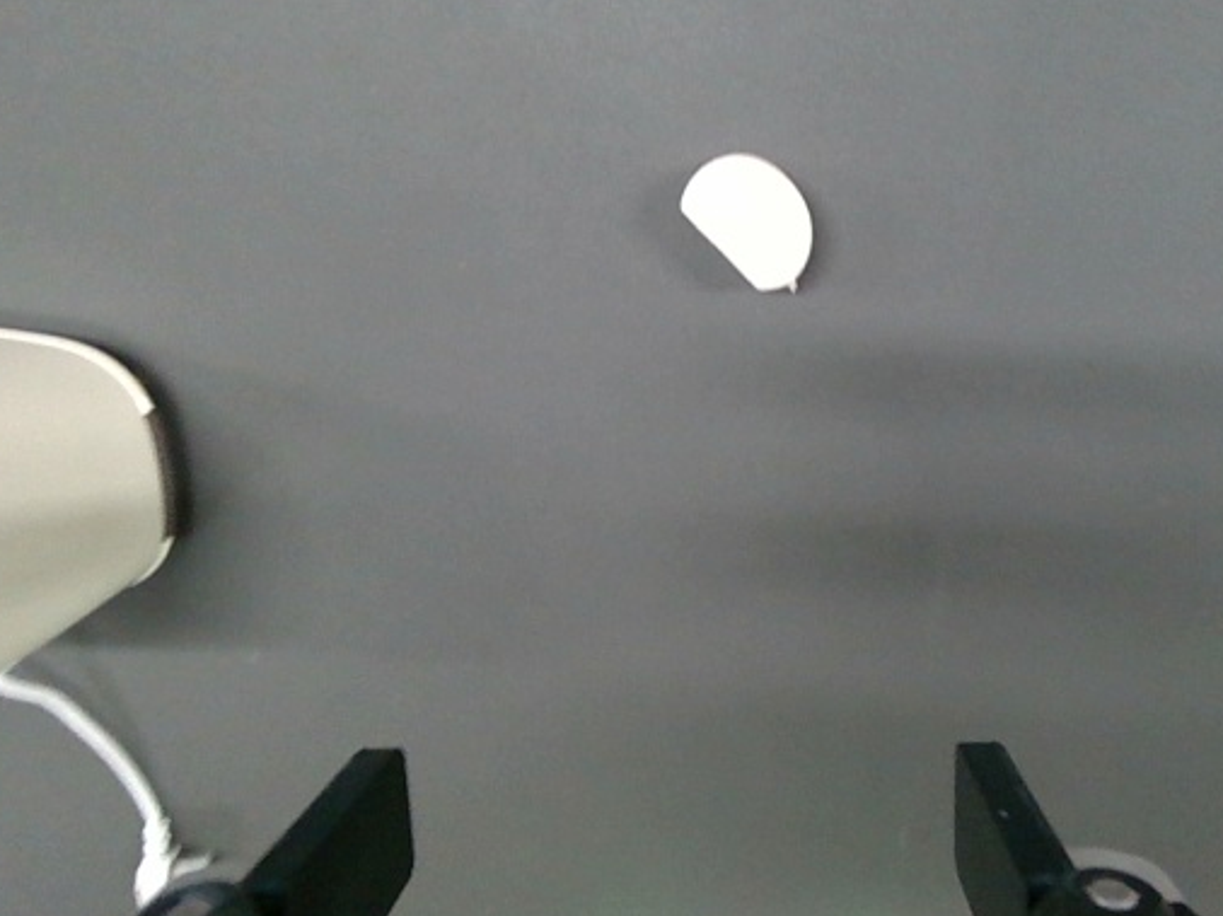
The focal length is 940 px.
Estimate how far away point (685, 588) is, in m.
0.51
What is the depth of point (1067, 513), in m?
0.49
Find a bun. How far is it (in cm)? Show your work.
Position in the image: (752, 218)
Edges: (702, 164), (806, 269)
Size in the image = √((806 − 702)² + (269 − 164)²) = 148 px
Physical size ≈ 6.7 cm
Distance from the camera = focal length × physical size ÷ size in the image = 940 × 6.7 ÷ 148 = 42.6 cm
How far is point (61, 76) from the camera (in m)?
0.43
